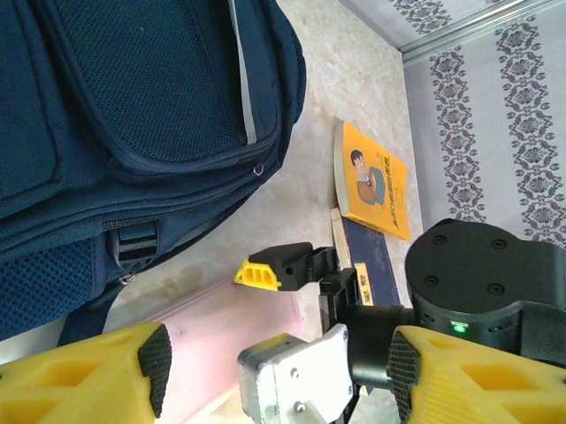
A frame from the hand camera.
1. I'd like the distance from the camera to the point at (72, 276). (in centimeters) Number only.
19.3
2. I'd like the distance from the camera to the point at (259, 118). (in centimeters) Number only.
25.5
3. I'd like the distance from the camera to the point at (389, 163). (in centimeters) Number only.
60.3
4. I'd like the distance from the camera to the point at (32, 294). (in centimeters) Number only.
17.9
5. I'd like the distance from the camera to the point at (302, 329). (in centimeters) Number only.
38.1
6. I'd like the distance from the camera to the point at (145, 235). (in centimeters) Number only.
22.3
